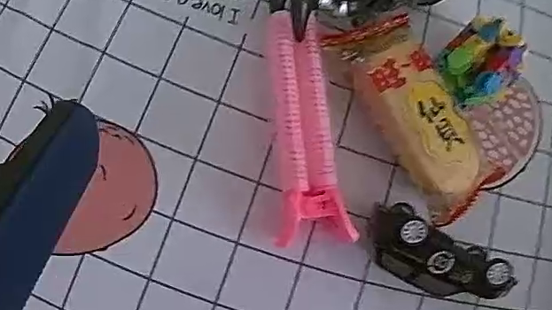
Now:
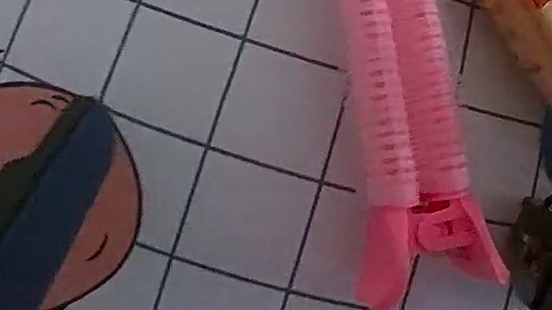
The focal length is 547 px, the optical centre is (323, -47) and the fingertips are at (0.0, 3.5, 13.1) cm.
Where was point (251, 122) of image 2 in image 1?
[221, 148]
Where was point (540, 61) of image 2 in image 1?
[382, 123]
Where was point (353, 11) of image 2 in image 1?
[278, 89]
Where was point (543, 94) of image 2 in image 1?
[387, 142]
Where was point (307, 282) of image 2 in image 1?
[248, 239]
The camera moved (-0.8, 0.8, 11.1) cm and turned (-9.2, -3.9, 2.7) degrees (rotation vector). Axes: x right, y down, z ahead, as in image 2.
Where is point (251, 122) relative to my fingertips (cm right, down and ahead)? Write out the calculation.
In image 1: (221, 148)
Lens distortion: too large to triangulate
Depth ≈ 12.8 cm
Right of the camera ≈ -1.8 cm
Down from the camera ≈ 4.1 cm
Offset = (right, down, depth) − fingertips = (-1.8, 4.1, 12.8) − (0.0, 3.5, 13.1) = (-1.8, 0.6, -0.3) cm
Would closing now pinch that exact spot? yes
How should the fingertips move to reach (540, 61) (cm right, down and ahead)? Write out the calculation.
In image 1: (382, 123)
Lens distortion: significant, but it mostly cancels in the depth
With the camera's turn undone = (382, 123) rotated by (9.2, 3.9, -2.7) degrees = (423, 28)
Shift in x = 423 − 540 = -117 px
Pixels from centre = 423 − 323 = 100 px
Depth = (focal length × move right − pixels from centre × move ahead) ÷ shift = (547 × (-0.8) − 100 × 11.1) ÷ (-117) = (-437.6 − 1110) ÷ (-117) = -1547.6 ÷ (-117) = 13.2 cm
Right of the camera ≈ 5.6 cm
Down from the camera ≈ 2.8 cm
Offset = (right, down, depth) − fingertips = (5.6, 2.8, 13.2) − (0.0, 3.5, 13.1) = (5.6, -0.7, 0.1) cm
Would closing now pinch that exact spot? no
